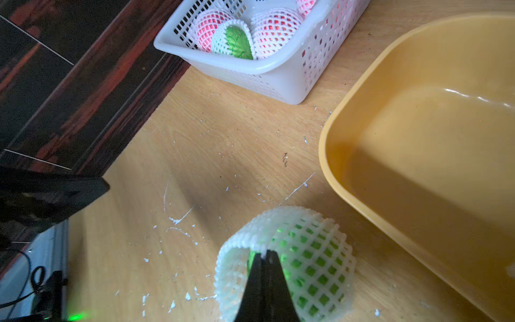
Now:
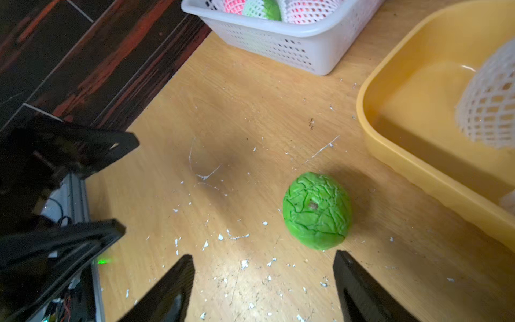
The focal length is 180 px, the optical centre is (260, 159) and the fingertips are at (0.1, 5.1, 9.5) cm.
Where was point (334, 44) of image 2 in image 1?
[300, 74]
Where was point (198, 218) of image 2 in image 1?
[167, 271]
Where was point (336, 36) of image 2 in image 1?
[300, 66]
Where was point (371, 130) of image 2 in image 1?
[332, 180]
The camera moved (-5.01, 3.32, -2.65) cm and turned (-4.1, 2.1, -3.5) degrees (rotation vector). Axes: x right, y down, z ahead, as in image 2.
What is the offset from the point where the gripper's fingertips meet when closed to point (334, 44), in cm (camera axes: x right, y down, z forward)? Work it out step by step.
Match in image 1: (300, 74)
Lens distortion: small
Without the rotation = (300, 74) rotated by (4.1, -2.1, 3.5) degrees = (300, 61)
Parallax in x = 300 − 334 = -34 px
Pixels from centre = 300 − 260 = 40 px
Depth = (focal length × move right − pixels from centre × move ahead) ÷ parallax = (180 × (-5.01) − 40 × (-2.65)) ÷ (-34) = (-901.8 − (-106)) ÷ (-34) = -795.8 ÷ (-34) = 23.4 cm
Right of the camera ≈ 9.6 cm
Down from the camera ≈ -13.9 cm
Offset = (right, down, depth) − fingertips = (9.6, -13.9, 23.4) − (0.1, 5.1, 9.5) = (9.5, -19.0, 13.9) cm
Would the fingertips close on that exact spot? no
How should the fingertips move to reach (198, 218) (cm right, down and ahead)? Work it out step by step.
Match in image 1: (167, 271)
Lens distortion: small
Without the rotation = (167, 271) rotated by (4.1, -2.1, 3.5) degrees = (156, 250)
Parallax in x = 156 − 198 = -42 px
Pixels from centre = 156 − 260 = -104 px
Depth = (focal length × move right − pixels from centre × move ahead) ÷ parallax = (180 × (-5.01) − (-104) × (-2.65)) ÷ (-42) = (-901.8 − 275.6) ÷ (-42) = -1177.4 ÷ (-42) = 28.0 cm
Right of the camera ≈ -9.8 cm
Down from the camera ≈ 8.6 cm
Offset = (right, down, depth) − fingertips = (-9.8, 8.6, 28.0) − (0.1, 5.1, 9.5) = (-9.9, 3.5, 18.5) cm
Would the fingertips close on that exact spot? no
